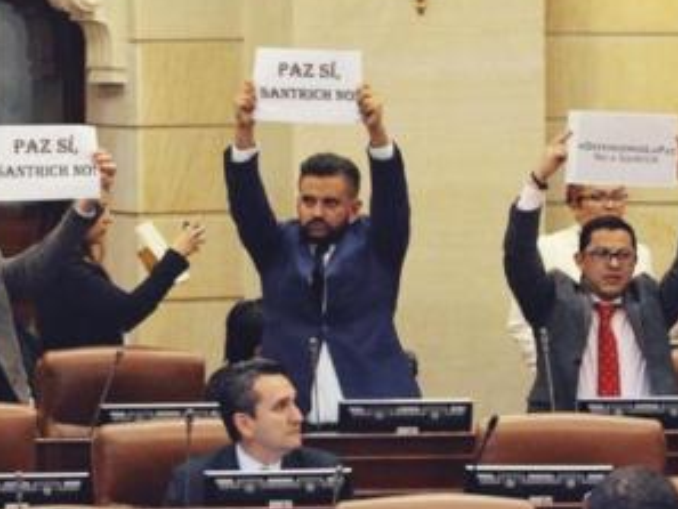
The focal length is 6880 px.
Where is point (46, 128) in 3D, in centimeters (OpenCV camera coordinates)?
(-83, -36, 1963)

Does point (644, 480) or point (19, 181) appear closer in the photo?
point (644, 480)

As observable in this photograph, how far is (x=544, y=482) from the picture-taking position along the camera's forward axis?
16.4 metres

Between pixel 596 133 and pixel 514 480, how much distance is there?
129 inches

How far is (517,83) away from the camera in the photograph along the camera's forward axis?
956 inches

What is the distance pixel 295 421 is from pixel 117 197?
29.0ft

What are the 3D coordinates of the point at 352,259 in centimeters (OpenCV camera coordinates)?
(4, 1, 1889)

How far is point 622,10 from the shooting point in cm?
2505

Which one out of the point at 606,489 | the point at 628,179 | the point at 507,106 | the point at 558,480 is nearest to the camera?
the point at 606,489

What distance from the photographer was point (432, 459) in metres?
17.7

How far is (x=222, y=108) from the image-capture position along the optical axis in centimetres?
2500

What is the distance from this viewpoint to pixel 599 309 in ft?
61.8

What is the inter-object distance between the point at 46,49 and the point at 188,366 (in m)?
5.74

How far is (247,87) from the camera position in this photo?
19087 mm

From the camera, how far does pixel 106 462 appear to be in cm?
1696

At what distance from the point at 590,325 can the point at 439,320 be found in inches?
207

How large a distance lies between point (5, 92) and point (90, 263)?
4.71 m

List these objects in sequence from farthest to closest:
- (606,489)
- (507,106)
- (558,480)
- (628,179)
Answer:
(507,106) > (628,179) > (558,480) > (606,489)

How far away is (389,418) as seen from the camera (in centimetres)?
1768

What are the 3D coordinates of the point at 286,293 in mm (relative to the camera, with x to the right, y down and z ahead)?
(-145, 107, 19023)

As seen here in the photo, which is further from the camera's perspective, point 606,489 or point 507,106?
point 507,106

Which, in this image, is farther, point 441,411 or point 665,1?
point 665,1

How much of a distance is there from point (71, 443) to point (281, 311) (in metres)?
1.05
